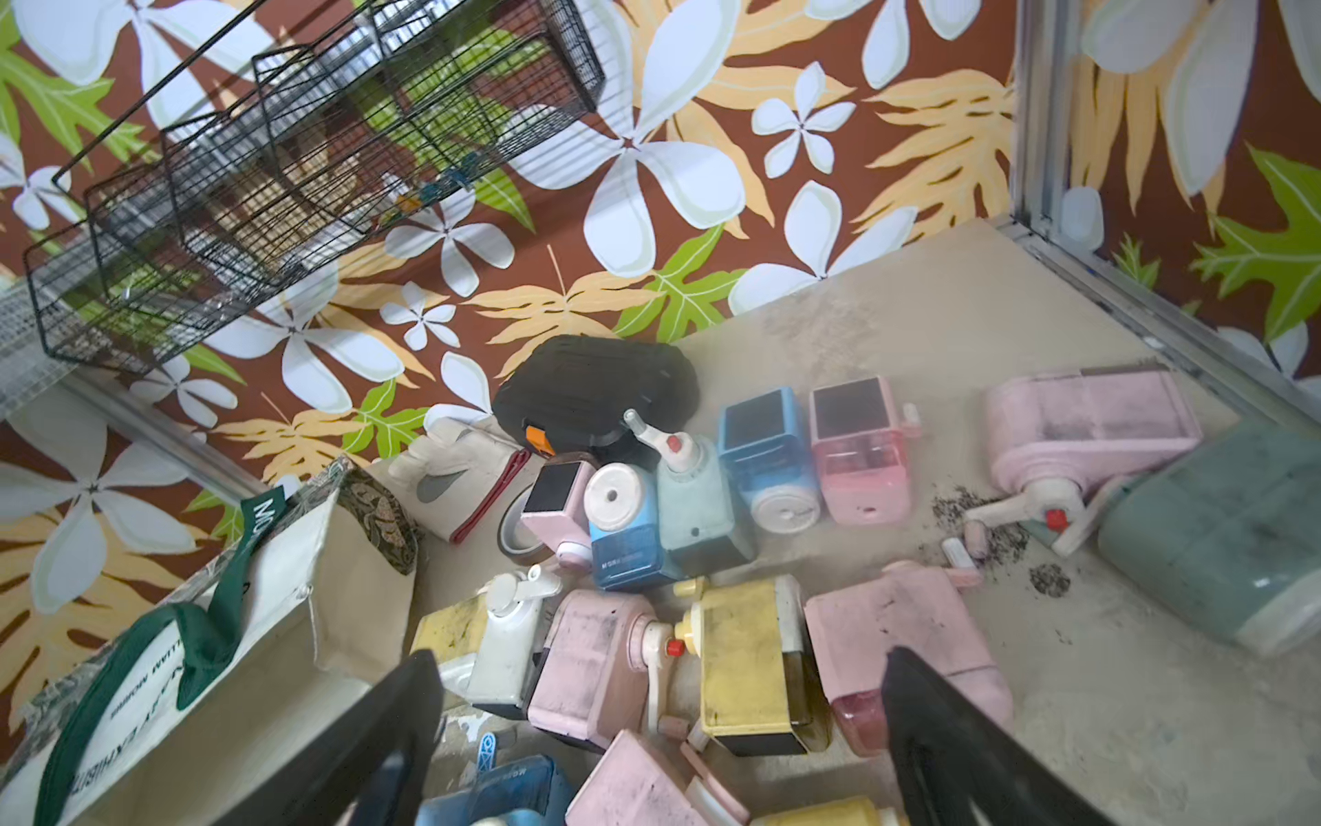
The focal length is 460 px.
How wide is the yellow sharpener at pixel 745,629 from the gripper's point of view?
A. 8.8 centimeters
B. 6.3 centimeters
B
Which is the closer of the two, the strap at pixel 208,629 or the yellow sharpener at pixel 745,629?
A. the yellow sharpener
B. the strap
A
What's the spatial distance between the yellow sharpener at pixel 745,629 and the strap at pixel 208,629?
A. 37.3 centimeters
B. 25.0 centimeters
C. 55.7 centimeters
A
